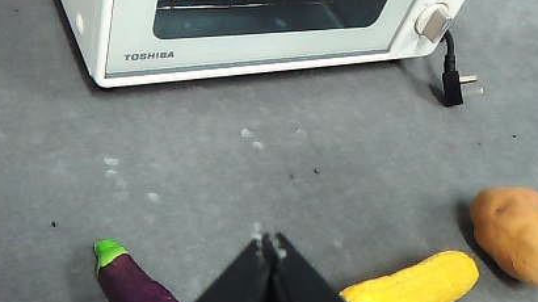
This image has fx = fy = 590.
Input: At what distance from the camera does the potato at (520, 227) appear? Reply in plain English.
Output: Close to 18.3 inches.
Input: Which way is the potato at (520, 227) from the fingertips, left or right, and how far? Reply in plain English.
Output: Should be 7.6 inches to the right.
